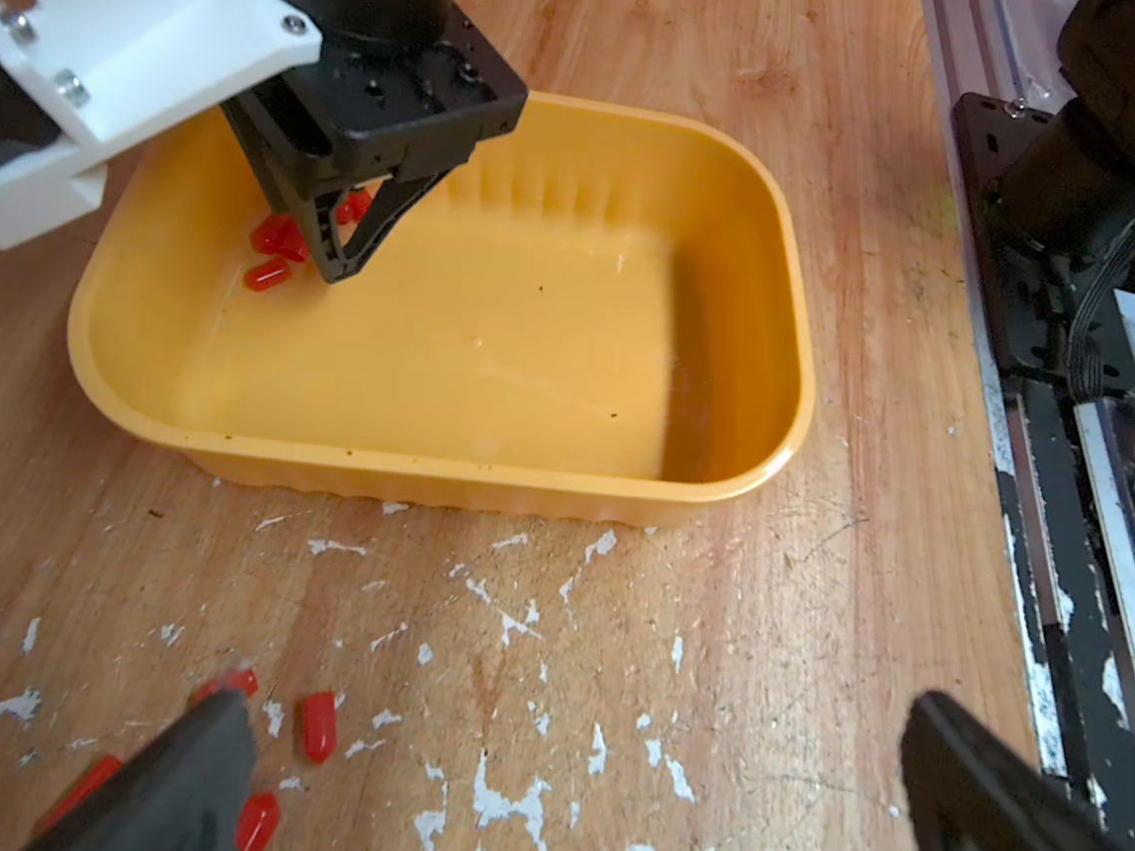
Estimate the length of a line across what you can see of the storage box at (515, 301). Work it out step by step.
Actual span ≈ 24.4 cm
Endpoints: (89, 261), (810, 330)
Span in pixels = sqrt((810 - 89)^2 + (330 - 261)^2) = 724 px
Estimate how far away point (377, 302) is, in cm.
29.7
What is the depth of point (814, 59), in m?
0.44
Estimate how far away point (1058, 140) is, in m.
0.34
